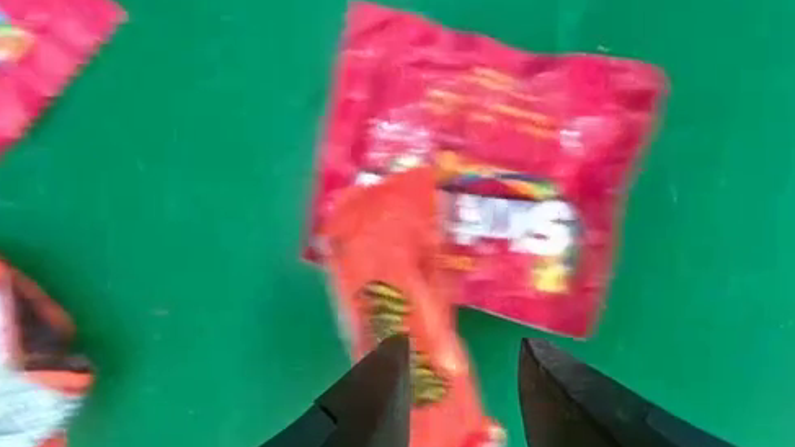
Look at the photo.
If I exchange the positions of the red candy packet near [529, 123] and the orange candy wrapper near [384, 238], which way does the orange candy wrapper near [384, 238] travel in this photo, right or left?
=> right
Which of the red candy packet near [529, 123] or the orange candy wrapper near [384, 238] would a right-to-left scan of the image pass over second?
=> the orange candy wrapper
